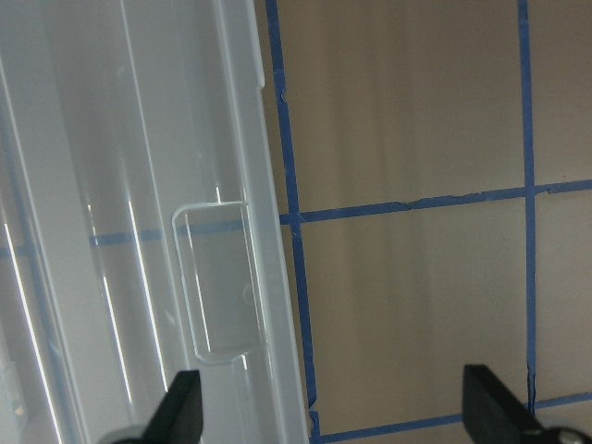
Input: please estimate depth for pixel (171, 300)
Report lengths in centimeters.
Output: Roughly 41.7 centimeters.
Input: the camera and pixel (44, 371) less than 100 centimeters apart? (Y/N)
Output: Y.
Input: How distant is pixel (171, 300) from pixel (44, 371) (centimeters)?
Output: Roughly 14.2 centimeters.
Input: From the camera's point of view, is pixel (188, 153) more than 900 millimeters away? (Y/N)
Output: N.
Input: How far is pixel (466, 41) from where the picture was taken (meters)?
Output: Roughly 0.400 meters.
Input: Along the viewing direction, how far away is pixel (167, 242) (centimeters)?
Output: Roughly 40.7 centimeters.
